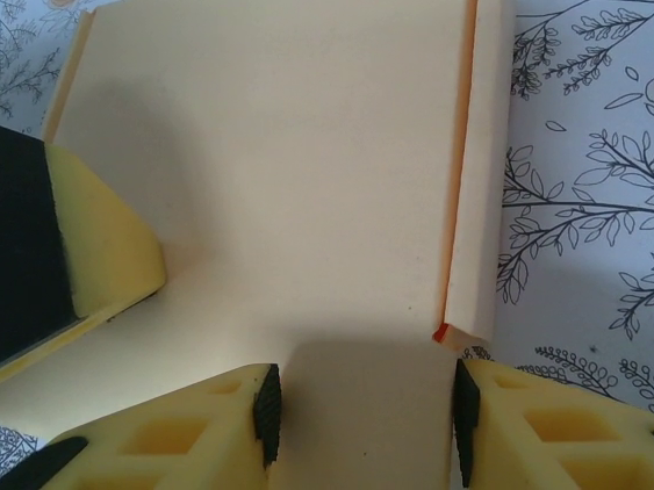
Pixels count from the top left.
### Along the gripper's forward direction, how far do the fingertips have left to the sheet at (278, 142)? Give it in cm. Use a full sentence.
The approach depth from the fingertips to the sheet at (278, 142) is about 4.6 cm.

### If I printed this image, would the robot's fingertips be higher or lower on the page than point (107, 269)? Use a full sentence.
In the image, the robot's fingertips appear lower than point (107, 269).

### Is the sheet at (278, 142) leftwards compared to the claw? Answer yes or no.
yes

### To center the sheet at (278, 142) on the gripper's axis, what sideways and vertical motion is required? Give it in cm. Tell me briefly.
Move the gripper 2.2 cm left and 3.8 cm up.

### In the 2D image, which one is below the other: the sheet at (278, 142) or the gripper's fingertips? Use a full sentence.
In the 2D image, the gripper's fingertips are below the sheet at (278, 142).

